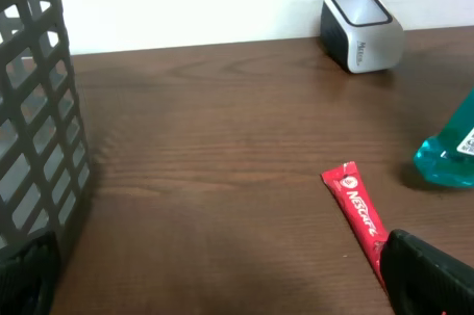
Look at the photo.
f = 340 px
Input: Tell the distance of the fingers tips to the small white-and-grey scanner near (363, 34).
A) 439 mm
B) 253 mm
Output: A
